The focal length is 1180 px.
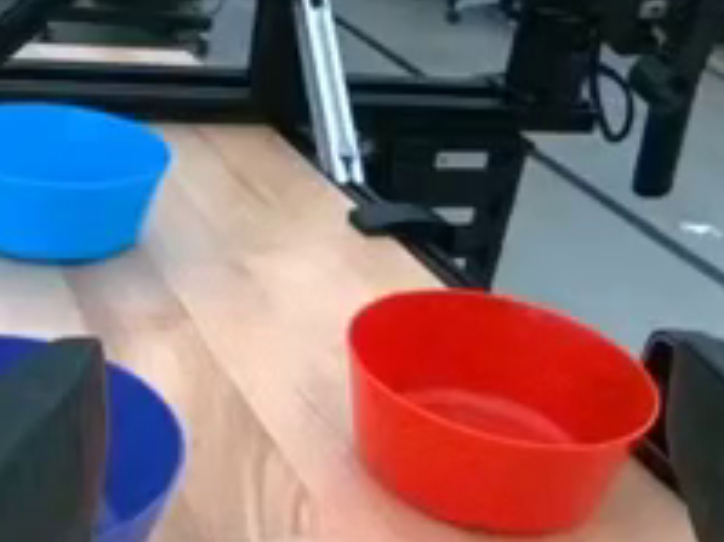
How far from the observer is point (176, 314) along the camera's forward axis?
544 millimetres

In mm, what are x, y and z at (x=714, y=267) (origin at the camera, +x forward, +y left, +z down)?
(3071, -894, -14)

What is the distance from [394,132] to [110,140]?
11.12 inches

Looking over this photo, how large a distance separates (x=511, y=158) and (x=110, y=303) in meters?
0.463

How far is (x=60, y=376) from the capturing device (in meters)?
0.096

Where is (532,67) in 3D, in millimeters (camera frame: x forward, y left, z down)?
(920, -132, -159)

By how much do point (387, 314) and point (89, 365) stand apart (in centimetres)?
38.5

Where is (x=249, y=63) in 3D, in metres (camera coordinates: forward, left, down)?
(0.822, 0.081, -0.147)

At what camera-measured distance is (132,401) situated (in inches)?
15.20

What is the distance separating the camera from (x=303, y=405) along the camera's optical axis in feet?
1.609

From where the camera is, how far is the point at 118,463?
38.5cm

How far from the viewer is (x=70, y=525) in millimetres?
95

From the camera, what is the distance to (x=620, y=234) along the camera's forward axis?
320.4 cm

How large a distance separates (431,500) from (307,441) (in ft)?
0.200

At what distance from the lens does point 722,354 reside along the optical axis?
0.102 meters

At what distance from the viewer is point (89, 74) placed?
799 millimetres
